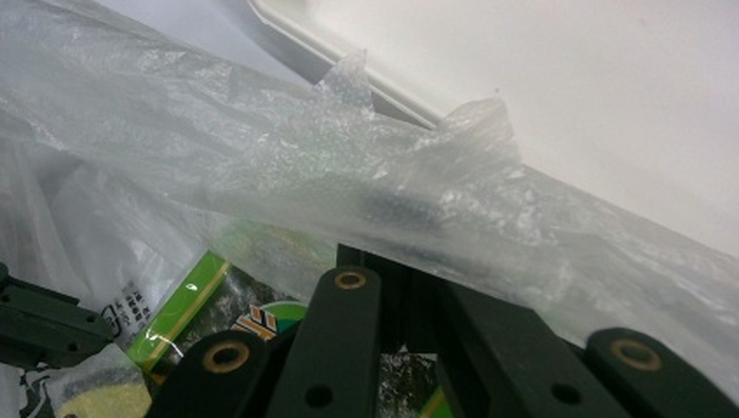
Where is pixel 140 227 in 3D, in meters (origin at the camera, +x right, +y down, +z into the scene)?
(-0.103, 0.008, 0.170)

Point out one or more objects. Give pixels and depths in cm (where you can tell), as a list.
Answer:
- green packet [185,307]: 13.7 cm
- film [349,164]

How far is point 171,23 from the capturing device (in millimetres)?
217

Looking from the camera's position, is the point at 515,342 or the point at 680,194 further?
the point at 680,194

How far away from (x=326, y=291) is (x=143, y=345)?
0.104m

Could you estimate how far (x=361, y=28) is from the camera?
18.7cm

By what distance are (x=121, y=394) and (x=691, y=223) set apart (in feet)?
0.674

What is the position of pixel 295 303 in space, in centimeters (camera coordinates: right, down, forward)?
(-2.2, 2.9, 11.5)

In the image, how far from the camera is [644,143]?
0.459ft

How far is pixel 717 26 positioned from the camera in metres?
0.148

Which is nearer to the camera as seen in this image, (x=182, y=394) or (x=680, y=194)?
(x=182, y=394)

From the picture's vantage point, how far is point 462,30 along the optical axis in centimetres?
17.3

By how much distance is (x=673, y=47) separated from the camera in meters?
0.149

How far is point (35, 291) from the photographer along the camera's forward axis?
0.141m

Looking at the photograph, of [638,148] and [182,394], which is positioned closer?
[182,394]

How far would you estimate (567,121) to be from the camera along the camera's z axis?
149 mm

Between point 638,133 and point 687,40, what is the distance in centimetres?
4.6
